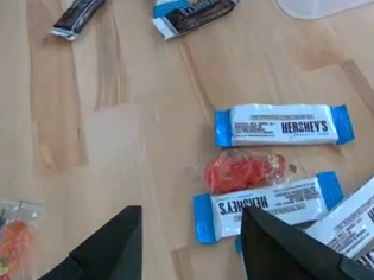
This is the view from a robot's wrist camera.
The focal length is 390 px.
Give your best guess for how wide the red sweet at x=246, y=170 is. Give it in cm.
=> 2.2 cm.
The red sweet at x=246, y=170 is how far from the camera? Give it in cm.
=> 24.7 cm.
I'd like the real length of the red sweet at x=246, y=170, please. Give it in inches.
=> 2.2 in.
